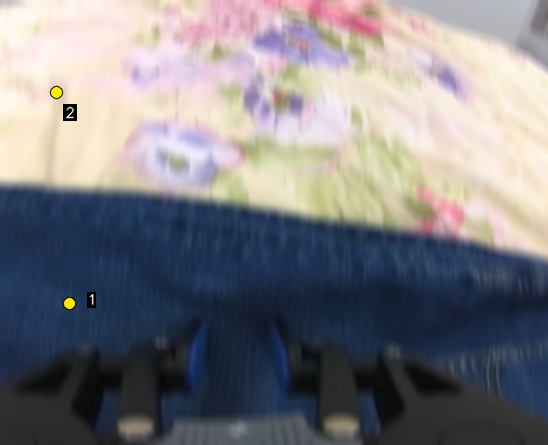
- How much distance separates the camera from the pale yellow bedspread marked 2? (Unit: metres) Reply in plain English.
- The z-distance from the camera to the pale yellow bedspread marked 2 is 0.260 m.
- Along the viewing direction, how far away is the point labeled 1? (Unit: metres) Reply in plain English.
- The point labeled 1 is at a depth of 0.149 m.
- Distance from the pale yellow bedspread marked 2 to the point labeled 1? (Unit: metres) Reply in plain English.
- Measured in 3D, the distance from the point labeled 1 to the pale yellow bedspread marked 2 is 0.218 m.
